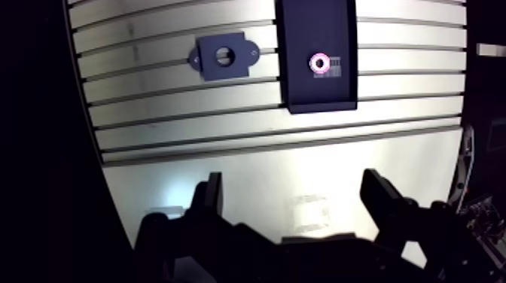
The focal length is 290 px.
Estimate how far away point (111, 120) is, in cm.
51.8
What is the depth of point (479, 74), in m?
1.392
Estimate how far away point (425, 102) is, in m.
0.508
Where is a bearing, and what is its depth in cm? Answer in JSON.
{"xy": [320, 62], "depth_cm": 47.5}
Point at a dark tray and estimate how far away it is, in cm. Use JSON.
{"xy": [316, 96], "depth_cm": 49.9}
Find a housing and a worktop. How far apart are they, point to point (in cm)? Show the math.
Housing: at (206, 65), depth ≈ 45.8 cm
Worktop: at (225, 162), depth ≈ 54.1 cm
Gap in the image plane ≈ 16.5 cm
Depth gap = 54.1 - 45.8 = 8.3 cm
Total distance = √(gap in the image plane² + depth gap²) = √(16.5² + 8.3²) = 18.5 cm
